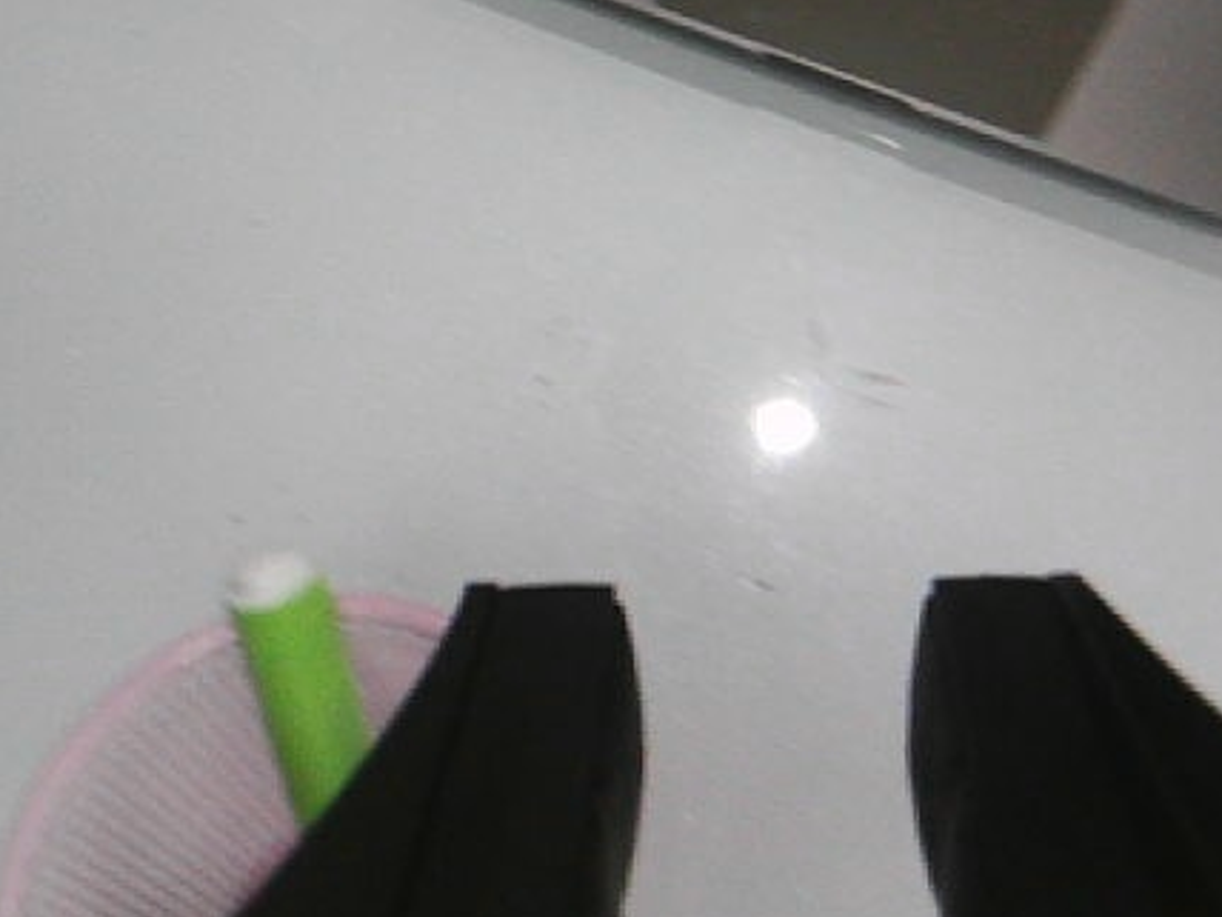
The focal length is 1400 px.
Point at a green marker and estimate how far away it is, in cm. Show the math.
Location: (284, 609)
Edges: (258, 699), (350, 670)
Apparent size = √((350 − 258)² + (699 − 670)²) = 96 px
Real size ≈ 1.6 cm
Distance = focal length × real size / apparent size = 1400 × 1.6 / 96 = 23.3 cm
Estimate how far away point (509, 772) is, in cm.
8.7
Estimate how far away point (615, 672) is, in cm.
9.9
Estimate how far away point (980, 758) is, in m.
0.090
